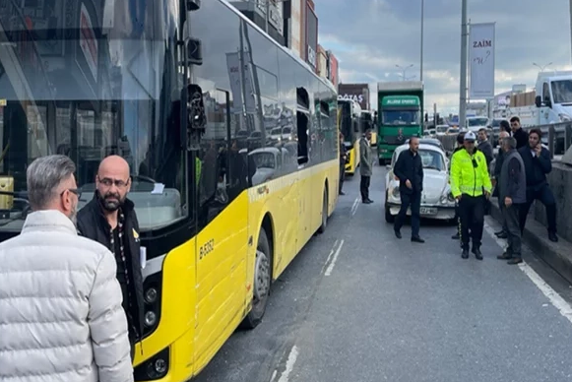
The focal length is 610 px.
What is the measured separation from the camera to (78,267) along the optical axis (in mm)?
2247

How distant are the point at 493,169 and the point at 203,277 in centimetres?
965

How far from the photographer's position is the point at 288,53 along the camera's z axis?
8.65m

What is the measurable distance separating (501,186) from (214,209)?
6.27m

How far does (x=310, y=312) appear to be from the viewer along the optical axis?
7.11 m

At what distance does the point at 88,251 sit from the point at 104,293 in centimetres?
17

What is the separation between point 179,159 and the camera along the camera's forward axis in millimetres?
3985

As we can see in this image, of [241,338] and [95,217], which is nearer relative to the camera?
[95,217]

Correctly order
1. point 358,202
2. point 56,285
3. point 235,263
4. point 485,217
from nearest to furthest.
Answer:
point 56,285
point 235,263
point 485,217
point 358,202

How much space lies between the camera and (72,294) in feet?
7.36

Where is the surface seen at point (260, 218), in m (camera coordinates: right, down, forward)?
(-0.27, 0.28, 6.34)

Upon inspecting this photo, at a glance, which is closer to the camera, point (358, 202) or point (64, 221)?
point (64, 221)

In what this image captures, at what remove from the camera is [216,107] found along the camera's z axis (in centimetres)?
499

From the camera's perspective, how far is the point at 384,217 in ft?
48.5

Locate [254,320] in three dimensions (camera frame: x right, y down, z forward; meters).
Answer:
(-0.34, 1.38, 6.48)

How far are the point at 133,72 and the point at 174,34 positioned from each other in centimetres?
38

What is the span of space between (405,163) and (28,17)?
8.69 metres

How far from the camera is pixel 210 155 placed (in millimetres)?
4686

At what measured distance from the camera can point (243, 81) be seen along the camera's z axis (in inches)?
230

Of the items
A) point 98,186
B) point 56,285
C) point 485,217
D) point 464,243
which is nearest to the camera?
point 56,285

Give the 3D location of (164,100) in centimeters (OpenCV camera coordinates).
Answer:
(-78, -58, 389)

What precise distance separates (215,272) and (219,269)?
127mm
